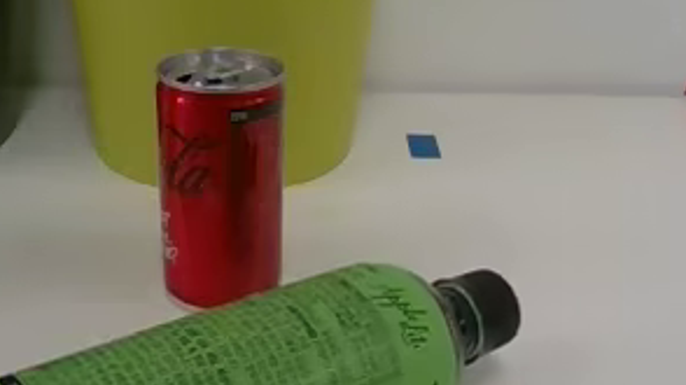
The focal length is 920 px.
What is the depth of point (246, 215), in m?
0.376
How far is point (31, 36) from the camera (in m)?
0.624
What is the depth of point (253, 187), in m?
0.372
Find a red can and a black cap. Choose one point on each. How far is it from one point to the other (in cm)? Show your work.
Red can: pixel (218, 129), depth ≈ 35.5 cm
Black cap: pixel (486, 311), depth ≈ 33.5 cm
Gap across the image ≈ 12.1 cm
Depth gap = 35.5 - 33.5 = 2.0 cm
Total distance = sqrt(gap across the image^2 + depth gap^2) = sqrt(12.1^2 + 2.0^2) = 12.3 cm
